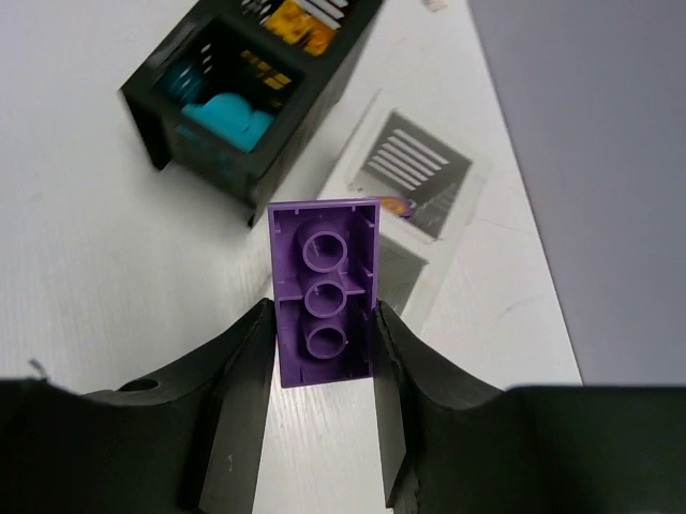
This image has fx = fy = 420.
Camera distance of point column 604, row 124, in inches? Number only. 15.4
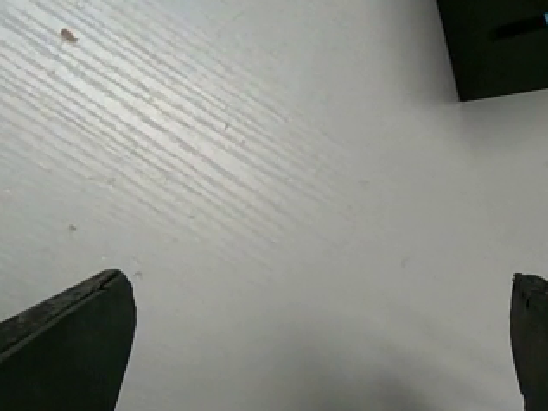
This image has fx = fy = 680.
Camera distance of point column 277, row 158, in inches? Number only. 13.0
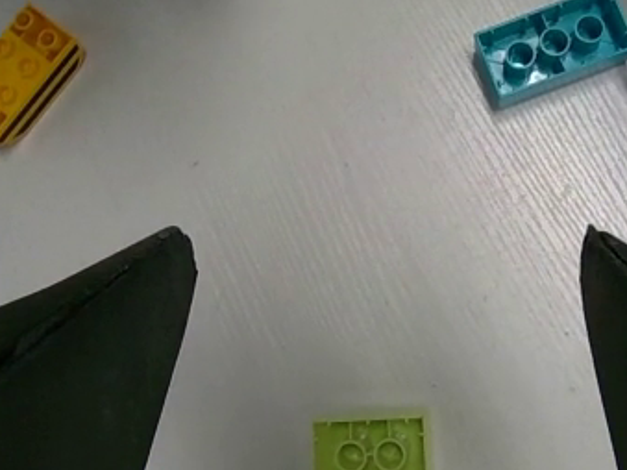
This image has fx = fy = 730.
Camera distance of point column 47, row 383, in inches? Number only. 3.9
